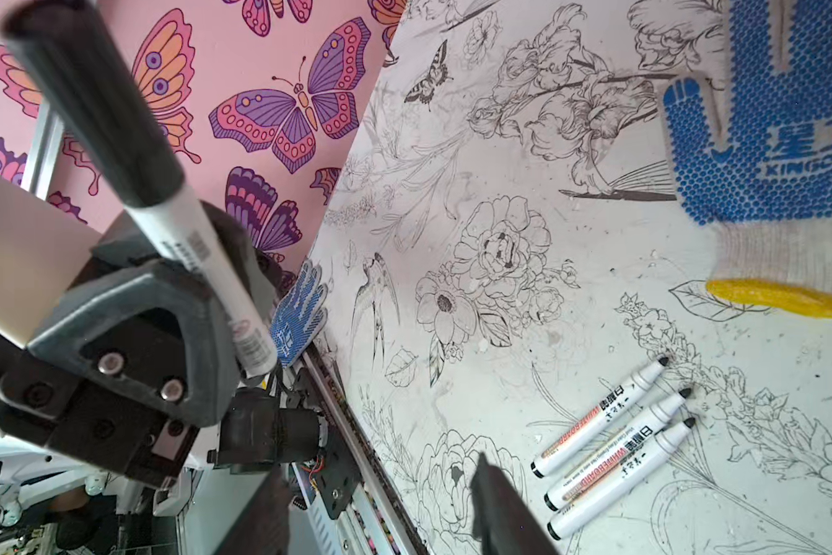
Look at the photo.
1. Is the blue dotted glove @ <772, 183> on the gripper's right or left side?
Right
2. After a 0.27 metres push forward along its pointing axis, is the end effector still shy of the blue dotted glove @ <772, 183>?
No
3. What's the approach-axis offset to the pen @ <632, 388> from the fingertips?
About 0.148 metres
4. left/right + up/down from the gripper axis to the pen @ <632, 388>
0.172 metres right, 0.114 metres down
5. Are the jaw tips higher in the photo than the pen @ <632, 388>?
No
